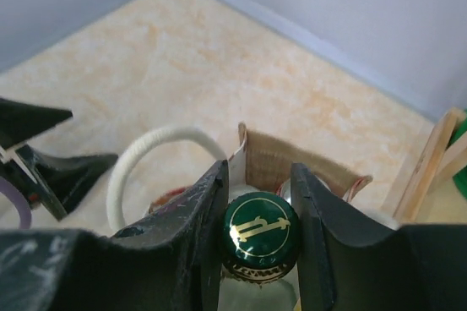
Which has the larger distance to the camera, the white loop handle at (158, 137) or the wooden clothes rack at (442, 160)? It's the wooden clothes rack.
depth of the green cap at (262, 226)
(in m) Somewhere near 0.108 m.
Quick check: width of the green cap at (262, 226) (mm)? Approximately 26 mm.
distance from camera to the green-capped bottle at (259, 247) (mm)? 105 mm.
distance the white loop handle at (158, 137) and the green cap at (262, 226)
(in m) That's roughly 0.115 m.
